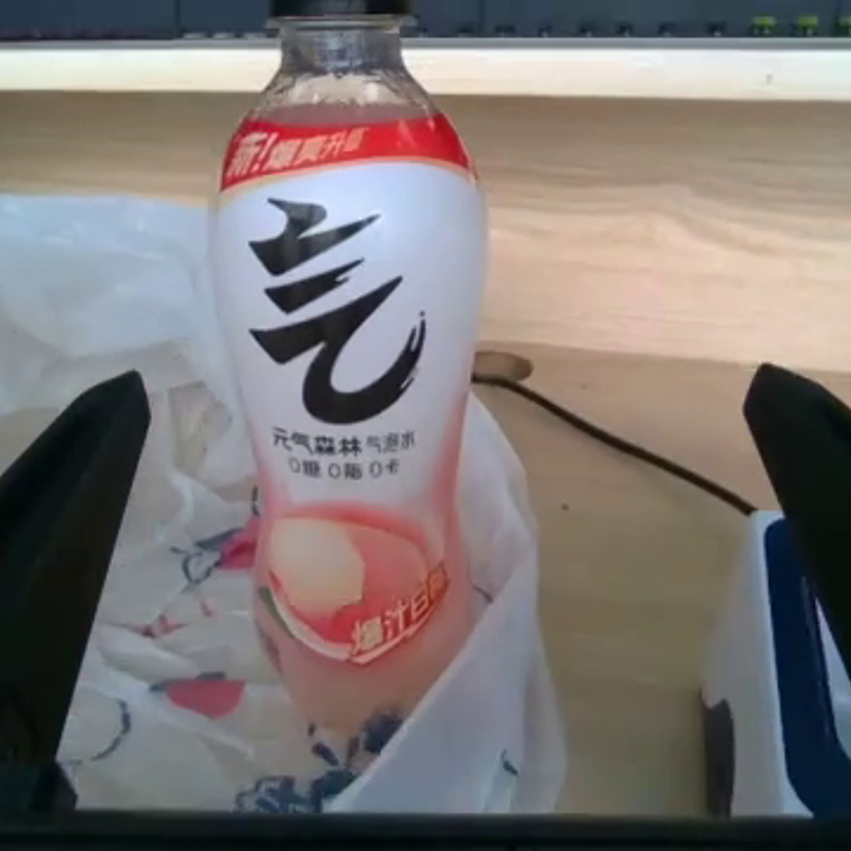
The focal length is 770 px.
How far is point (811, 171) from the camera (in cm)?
40.5
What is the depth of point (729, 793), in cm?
19.5
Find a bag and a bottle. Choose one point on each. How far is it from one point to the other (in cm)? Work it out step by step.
Bag: at (65, 287), depth: about 29.7 cm
Bottle: at (348, 244), depth: about 16.0 cm
Difference across the image: about 12.1 cm
Depth difference = 29.7 - 16.0 = 13.7 cm
Distance = sqrt(difference across the image^2 + depth difference^2) = sqrt(12.1^2 + 13.7^2) = 18.3 cm
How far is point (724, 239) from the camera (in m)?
0.427
